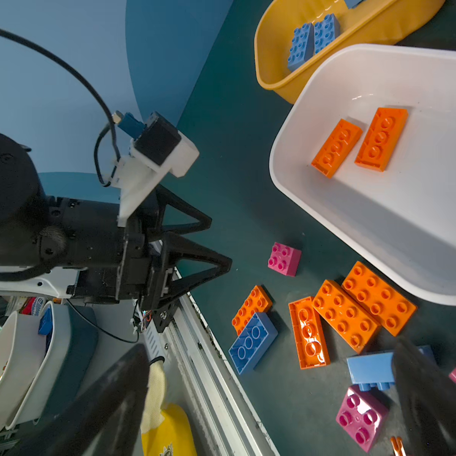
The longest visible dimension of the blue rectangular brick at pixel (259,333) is 7.1 cm.
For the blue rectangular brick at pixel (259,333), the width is 3.8 cm.
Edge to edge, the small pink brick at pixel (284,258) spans 3.6 cm.
